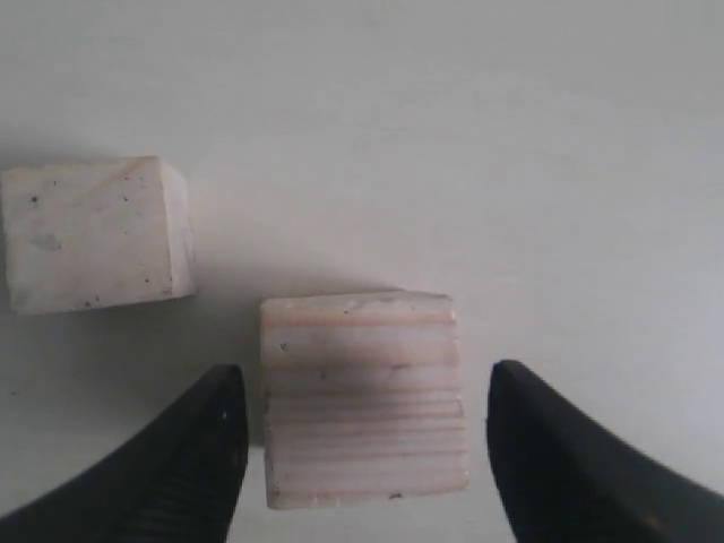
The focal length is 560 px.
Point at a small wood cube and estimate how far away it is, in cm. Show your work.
Pixel: (365, 421)
Endpoints: (356, 294), (369, 497)
Apparent size = √((369 − 356)² + (497 − 294)²) = 203 px
Real size ≈ 4.9 cm
Depth = focal length × real size ÷ apparent size = 560 × 4.9 ÷ 203 = 13.5 cm
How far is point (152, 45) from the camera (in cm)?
19.2
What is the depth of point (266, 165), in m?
0.192
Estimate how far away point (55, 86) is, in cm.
18.7
